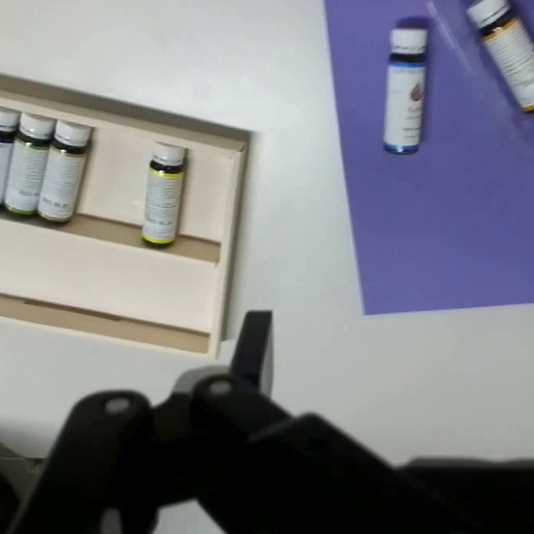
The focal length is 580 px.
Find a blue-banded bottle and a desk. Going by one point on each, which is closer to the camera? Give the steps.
Blue-banded bottle: pixel (405, 101), depth ≈ 37.4 cm
Desk: pixel (296, 173), depth ≈ 42.5 cm
Depths: 37.4 < 42.5
Closer to the camera: blue-banded bottle
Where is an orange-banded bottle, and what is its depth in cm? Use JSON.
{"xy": [520, 62], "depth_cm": 36.0}
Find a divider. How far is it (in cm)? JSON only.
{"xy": [114, 231], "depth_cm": 44.2}
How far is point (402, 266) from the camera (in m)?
0.46
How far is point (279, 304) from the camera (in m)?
0.48
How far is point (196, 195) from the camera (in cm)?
43.3
